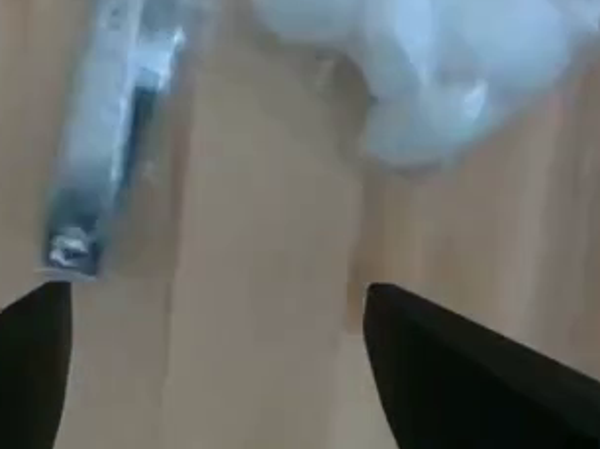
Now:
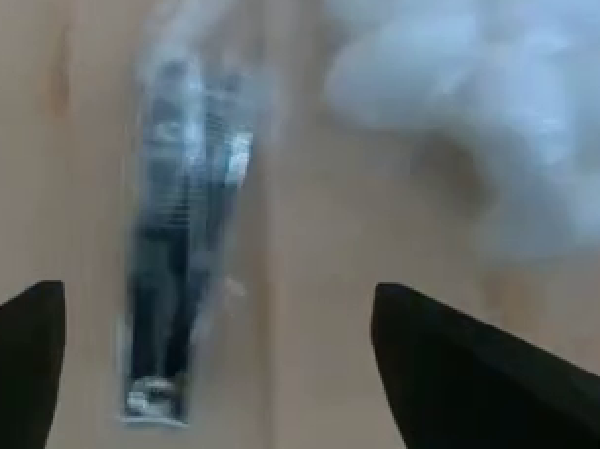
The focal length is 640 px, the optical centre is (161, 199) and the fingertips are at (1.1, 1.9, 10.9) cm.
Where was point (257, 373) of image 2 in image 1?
[167, 247]
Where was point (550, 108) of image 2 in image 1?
[430, 28]
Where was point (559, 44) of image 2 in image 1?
out of view
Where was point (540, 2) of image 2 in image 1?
out of view
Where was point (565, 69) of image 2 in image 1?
out of view
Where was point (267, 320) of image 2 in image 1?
[179, 200]
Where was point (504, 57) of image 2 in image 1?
out of view
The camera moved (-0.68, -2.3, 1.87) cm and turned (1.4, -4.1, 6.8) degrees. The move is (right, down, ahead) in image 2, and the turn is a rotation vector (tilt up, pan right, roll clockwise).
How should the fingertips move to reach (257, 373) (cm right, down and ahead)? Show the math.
In image 1: (167, 247)
Lens distortion: small
Without the rotation = (167, 247) rotated by (-1.4, 4.1, -6.8) degrees = (219, 259)
Shift in y = 259 - 373 = -114 px
Pixels from centre = 259 - 199 = 60 px
Depth = (focal length * move down - pixels from centre * move ahead) / shift = (640 * (-2.3) - 60 * 1.87) / (-114) = (-1472 - 112.2) / (-114) = -1584.2 / (-114) = 13.9 cm
Right of the camera = (x - centre x) * depth / focal length = (257 - 161) * 13.9 / 640 = 2.1 cm
Down from the camera = (y - centre y) * depth / focal length = (373 - 199) * 13.9 / 640 = 3.8 cm
Offset = (right, down, depth) - fingertips = (2.1, 3.8, 13.9) - (1.1, 1.9, 10.9) = (1.0, 1.9, 3.0) cm
If I closed now, would that point be between the fingertips? no
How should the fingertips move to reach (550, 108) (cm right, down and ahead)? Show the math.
In image 1: (430, 28)
Lens distortion: small
Without the rotation = (430, 28) rotated by (-1.4, 4.1, -6.8) degrees = (461, 5)
Shift in y = 5 - 108 = -103 px
Pixels from centre = 5 - 199 = -194 px
Depth = (focal length * move down - pixels from centre * move ahead) / shift = (640 * (-2.3) - (-194) * 1.87) / (-103) = (-1472 - (-362.78)) / (-103) = -1109.22 / (-103) = 10.8 cm
Right of the camera = (x - centre x) * depth / focal length = (550 - 161) * 10.8 / 640 = 6.6 cm
Down from the camera = (y - centre y) * depth / focal length = (108 - 199) * 10.8 / 640 = -1.5 cm
Offset = (right, down, depth) - fingertips = (6.6, -1.5, 10.8) - (1.1, 1.9, 10.9) = (5.5, -3.4, -0.1) cm
If I closed now, would that point be between the fingertips? no
